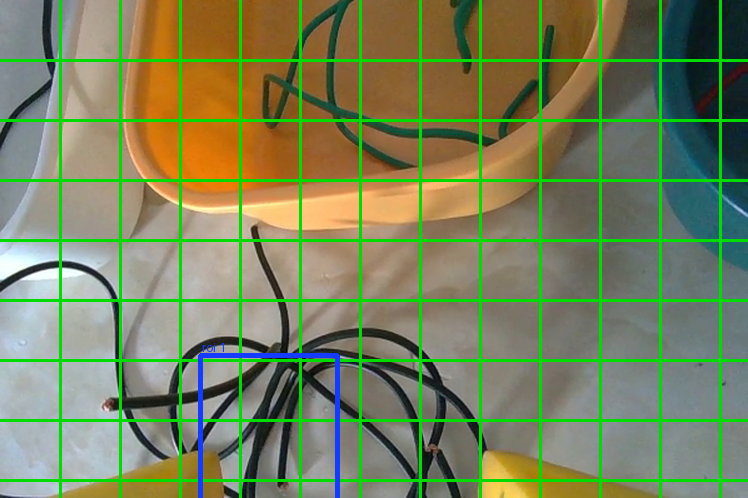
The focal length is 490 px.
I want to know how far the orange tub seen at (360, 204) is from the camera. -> Roughly 14.8 cm.
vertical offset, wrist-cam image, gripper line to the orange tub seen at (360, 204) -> 3.1 cm up.
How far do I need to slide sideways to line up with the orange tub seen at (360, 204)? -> 0.4 cm right.
